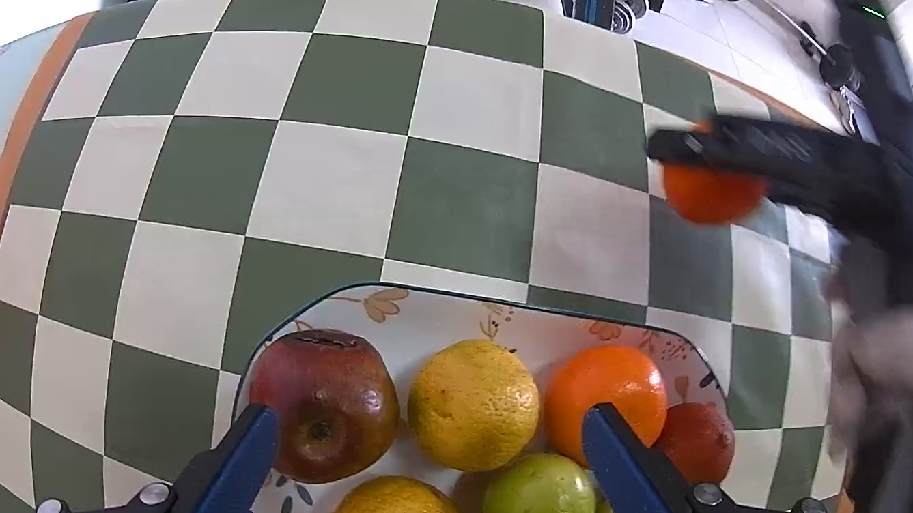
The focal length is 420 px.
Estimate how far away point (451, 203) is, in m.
0.226
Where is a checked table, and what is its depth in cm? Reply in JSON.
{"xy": [356, 147], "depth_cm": 22.6}
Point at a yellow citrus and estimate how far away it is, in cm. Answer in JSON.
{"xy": [474, 404], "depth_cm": 15.4}
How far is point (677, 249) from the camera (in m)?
0.235
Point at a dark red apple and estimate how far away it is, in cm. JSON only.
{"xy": [326, 406], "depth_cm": 14.1}
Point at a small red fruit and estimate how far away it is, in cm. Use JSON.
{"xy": [701, 441], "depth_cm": 15.9}
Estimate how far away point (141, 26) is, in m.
0.228
